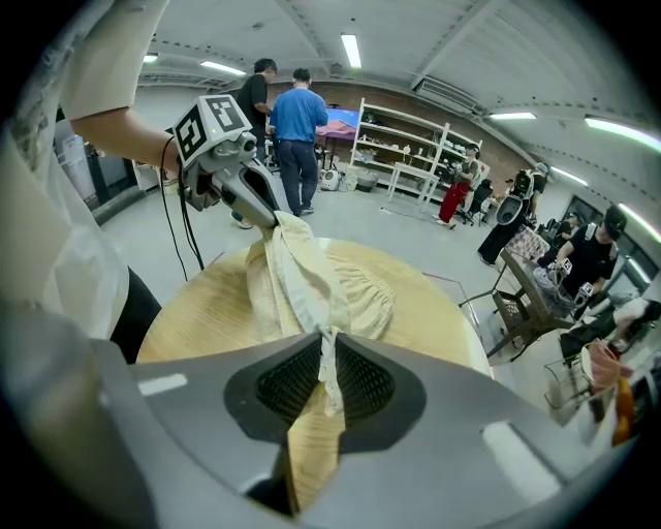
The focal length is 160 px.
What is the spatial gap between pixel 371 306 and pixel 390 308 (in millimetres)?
35

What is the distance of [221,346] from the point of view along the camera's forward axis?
0.17 metres

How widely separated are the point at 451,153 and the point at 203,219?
207.13 inches

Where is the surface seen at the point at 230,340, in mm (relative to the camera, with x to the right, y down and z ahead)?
(-141, 116, 183)

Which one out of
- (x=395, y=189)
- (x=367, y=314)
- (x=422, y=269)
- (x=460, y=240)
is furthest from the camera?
(x=395, y=189)

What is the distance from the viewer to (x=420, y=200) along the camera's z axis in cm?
322.1

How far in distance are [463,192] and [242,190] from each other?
3.41 meters

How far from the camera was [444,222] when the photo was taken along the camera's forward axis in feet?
8.43

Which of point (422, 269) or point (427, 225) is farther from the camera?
point (427, 225)

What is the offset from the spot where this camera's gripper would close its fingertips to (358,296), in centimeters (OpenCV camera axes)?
(5.1, 0.6, 13.2)

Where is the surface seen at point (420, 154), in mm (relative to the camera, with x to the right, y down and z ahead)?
(2171, -2507, 3040)

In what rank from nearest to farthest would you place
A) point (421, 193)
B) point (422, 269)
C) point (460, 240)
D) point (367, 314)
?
point (367, 314), point (422, 269), point (460, 240), point (421, 193)

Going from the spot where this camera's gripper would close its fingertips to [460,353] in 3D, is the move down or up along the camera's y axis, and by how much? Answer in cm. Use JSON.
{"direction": "down", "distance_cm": 11.4}

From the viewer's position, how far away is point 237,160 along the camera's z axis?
0.18 metres

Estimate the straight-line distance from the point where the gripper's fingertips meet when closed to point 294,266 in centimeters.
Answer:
10.1

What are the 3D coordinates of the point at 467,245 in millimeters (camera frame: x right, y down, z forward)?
(2299, -219, 2128)

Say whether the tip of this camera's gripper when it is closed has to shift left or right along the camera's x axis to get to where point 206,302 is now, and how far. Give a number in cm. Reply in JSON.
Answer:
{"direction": "left", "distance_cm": 20.3}

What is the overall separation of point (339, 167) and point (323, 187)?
1451 millimetres

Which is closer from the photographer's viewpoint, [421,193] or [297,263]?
[297,263]

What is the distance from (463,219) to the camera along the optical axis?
3.10 meters

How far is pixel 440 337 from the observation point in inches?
8.89

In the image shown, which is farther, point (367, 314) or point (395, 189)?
point (395, 189)

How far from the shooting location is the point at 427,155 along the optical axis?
3182 millimetres

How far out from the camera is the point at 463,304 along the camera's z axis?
1.14 metres

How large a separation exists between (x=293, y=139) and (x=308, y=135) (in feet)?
0.57

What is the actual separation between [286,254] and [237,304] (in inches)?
5.12

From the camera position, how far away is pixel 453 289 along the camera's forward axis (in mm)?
1325
